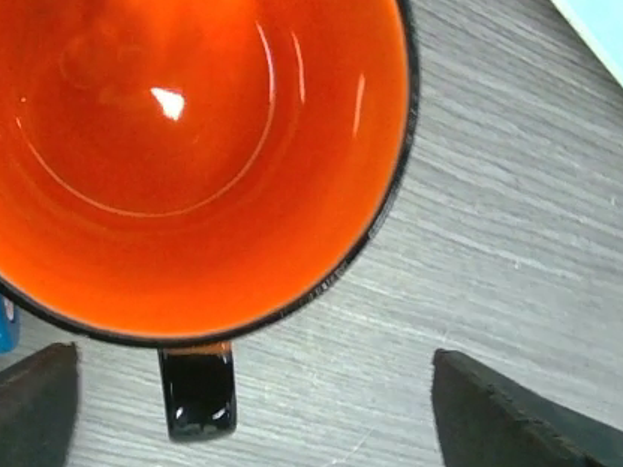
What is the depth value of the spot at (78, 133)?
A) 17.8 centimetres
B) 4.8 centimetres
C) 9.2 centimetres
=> A) 17.8 centimetres
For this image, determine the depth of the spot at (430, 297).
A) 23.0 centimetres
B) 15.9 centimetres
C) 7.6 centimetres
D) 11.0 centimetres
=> A) 23.0 centimetres
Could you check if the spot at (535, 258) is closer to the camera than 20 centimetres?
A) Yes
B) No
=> B) No
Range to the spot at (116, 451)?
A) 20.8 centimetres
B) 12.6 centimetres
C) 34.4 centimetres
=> A) 20.8 centimetres
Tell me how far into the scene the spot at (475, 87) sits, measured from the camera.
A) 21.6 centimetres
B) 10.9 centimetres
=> A) 21.6 centimetres
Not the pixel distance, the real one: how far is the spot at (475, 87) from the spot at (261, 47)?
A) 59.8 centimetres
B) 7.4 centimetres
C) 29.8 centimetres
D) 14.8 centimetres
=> B) 7.4 centimetres
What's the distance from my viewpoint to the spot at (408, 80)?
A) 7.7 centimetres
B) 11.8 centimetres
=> B) 11.8 centimetres
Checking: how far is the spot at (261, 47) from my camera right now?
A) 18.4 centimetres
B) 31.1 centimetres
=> A) 18.4 centimetres
